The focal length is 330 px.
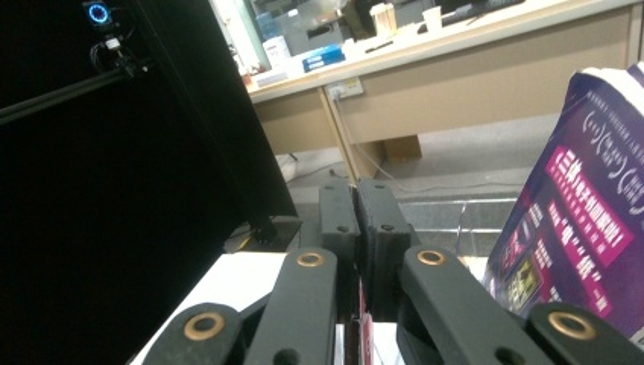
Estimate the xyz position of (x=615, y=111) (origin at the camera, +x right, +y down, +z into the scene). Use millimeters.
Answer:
(180, -44, 200)

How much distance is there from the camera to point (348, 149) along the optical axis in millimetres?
1768

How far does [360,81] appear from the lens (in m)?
1.517

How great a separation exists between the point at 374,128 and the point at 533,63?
70.0 centimetres

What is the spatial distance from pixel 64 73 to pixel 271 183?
0.887 meters

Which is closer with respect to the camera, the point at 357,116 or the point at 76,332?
the point at 76,332

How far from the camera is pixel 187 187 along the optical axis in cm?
153.4

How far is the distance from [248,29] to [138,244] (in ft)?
14.624

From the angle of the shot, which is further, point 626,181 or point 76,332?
point 76,332

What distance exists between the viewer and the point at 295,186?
2.309 m

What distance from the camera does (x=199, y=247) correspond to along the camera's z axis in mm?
1592

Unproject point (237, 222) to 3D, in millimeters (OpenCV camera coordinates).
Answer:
(-465, 219, 1823)

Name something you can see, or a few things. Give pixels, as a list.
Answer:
- clear rack [457,221]

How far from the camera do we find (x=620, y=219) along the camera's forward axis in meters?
0.169

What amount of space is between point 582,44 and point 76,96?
1762 mm

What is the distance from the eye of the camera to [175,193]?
1478 millimetres

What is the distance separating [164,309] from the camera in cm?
142.0
